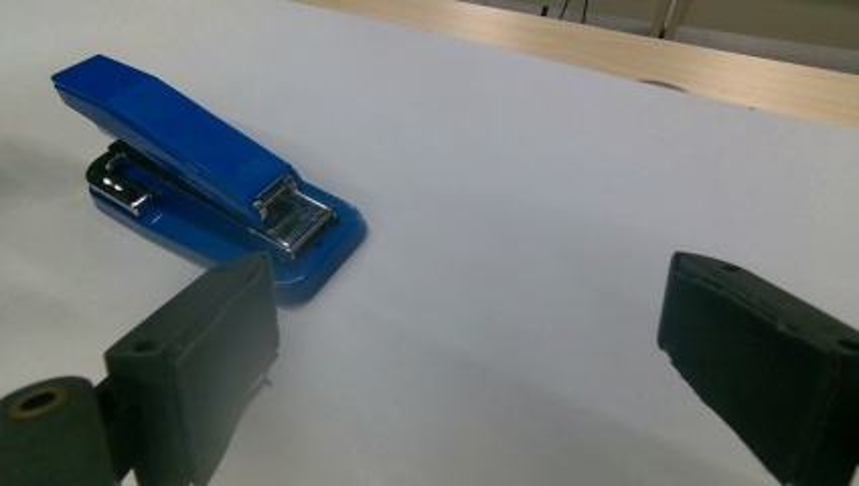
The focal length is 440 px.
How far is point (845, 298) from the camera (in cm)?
15.2
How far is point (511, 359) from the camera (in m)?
0.146
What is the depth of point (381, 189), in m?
0.203
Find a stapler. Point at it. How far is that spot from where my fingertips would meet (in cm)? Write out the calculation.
Where the fingertips would meet: at (463, 267), depth ≈ 11.2 cm
Stapler: at (189, 183), depth ≈ 16.5 cm
Ahead = object depth - fingertip depth = 16.5 - 11.2 = 5.3 cm
Right of the fingertips ≈ -9.9 cm
Down from the fingertips ≈ -2.9 cm
Straight-line distance = √(ahead² + right² + down²) = √(5.3² + (-9.9)² + (-2.9)²) = 11.6 cm
